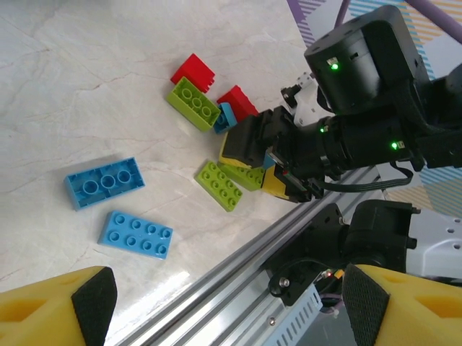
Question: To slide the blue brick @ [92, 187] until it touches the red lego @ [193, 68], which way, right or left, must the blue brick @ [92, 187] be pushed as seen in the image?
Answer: right

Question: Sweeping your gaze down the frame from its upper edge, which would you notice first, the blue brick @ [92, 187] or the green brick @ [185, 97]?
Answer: the green brick

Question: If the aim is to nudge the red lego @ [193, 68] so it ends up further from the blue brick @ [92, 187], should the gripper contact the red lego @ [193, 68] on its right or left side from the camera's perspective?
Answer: left

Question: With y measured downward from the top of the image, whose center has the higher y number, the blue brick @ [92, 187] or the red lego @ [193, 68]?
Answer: the blue brick

